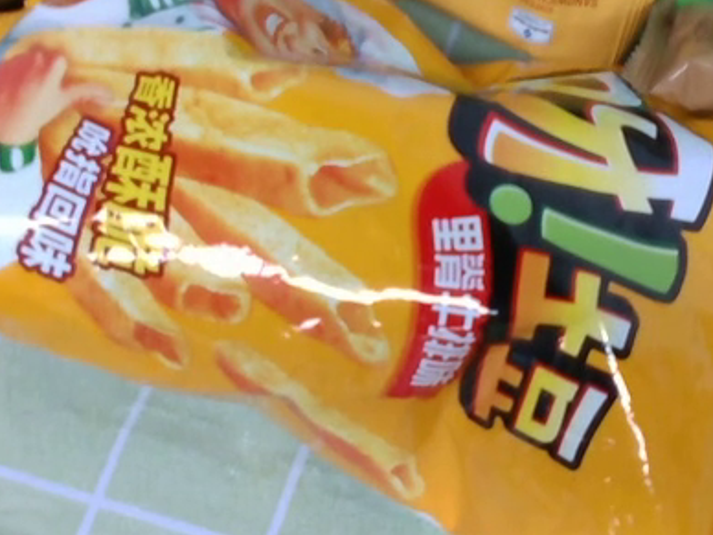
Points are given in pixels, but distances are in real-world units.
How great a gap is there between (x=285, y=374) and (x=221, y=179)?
4.6 centimetres

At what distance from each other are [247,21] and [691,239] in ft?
0.38

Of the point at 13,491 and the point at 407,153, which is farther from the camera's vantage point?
the point at 13,491

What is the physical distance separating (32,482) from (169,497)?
40 mm

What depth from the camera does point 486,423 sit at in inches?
9.69

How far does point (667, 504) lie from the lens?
0.24m

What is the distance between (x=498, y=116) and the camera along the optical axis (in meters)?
0.25

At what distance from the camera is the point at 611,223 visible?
0.25 metres

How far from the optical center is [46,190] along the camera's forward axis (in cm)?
24.6

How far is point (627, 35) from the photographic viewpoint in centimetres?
33.2

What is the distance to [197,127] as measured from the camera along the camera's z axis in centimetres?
24.6

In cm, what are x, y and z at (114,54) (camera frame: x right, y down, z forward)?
(-5.6, -5.0, 25.7)

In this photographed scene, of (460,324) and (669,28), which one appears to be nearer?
(460,324)

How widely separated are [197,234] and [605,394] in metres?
0.10

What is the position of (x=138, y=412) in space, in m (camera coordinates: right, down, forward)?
(-0.062, 0.042, 0.318)

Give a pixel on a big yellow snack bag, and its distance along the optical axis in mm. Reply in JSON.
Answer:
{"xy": [337, 265], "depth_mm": 237}

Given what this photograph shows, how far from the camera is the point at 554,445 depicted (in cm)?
24.1
